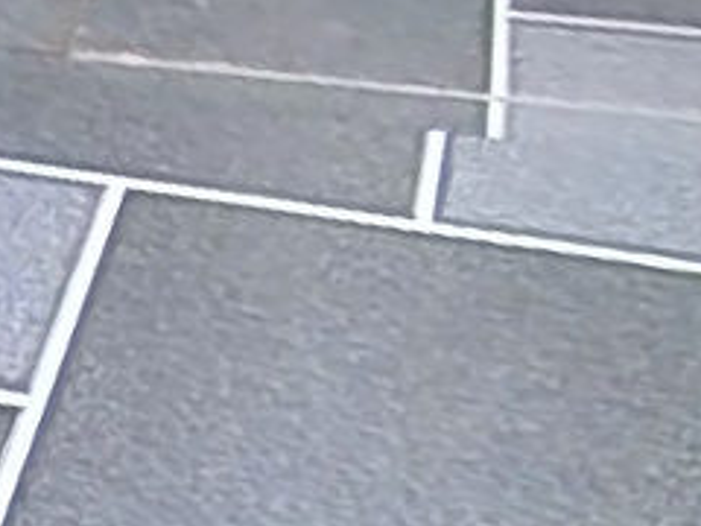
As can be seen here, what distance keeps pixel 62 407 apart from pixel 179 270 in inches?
2.58

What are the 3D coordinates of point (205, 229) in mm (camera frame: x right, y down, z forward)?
(-46, -11, 541)

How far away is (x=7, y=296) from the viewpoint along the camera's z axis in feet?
1.667

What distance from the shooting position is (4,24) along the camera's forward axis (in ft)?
2.046

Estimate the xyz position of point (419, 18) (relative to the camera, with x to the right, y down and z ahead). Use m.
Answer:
(0.026, -0.093, 0.653)

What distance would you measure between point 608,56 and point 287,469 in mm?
247

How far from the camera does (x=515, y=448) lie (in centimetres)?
48.4

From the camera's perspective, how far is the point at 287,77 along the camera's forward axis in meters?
0.617

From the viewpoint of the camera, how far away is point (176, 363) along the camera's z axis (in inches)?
19.55

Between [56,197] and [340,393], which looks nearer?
[340,393]

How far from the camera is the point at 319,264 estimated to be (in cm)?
53.1

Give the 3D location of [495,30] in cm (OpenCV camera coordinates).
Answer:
(5.5, -8.8, 65.4)

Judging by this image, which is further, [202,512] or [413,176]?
[413,176]

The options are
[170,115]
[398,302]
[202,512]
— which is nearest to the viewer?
[202,512]

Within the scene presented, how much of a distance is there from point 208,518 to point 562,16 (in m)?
0.288

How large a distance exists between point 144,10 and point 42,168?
0.112m

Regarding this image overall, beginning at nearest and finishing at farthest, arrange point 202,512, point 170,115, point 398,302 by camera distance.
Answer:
point 202,512 → point 398,302 → point 170,115

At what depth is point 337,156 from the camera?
572 mm

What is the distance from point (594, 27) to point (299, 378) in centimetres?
22.8

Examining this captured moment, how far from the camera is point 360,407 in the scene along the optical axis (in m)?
0.489

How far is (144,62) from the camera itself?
614 mm

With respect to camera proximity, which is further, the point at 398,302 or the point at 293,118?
the point at 293,118

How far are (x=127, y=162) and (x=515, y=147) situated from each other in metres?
0.133
